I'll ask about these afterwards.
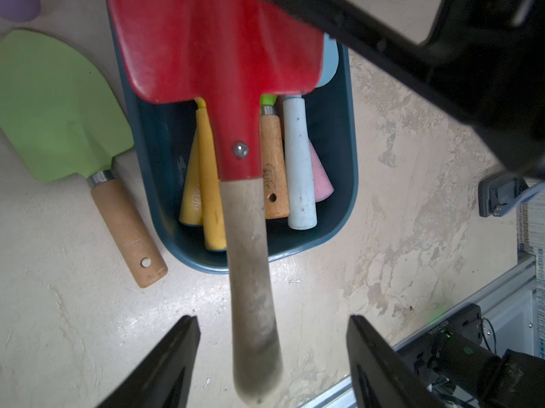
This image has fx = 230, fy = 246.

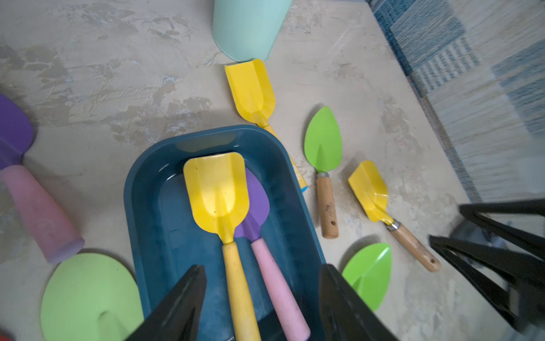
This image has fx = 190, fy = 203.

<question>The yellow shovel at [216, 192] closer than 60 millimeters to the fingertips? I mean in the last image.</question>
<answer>no</answer>
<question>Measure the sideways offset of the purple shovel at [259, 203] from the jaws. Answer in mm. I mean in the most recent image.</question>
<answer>5 millimeters to the left</answer>
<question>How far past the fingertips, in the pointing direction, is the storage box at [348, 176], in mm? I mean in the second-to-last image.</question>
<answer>about 125 millimeters</answer>
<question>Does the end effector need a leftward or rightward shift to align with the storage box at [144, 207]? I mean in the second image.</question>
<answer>left</answer>
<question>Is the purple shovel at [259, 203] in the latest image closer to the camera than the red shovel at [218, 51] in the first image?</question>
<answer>no</answer>
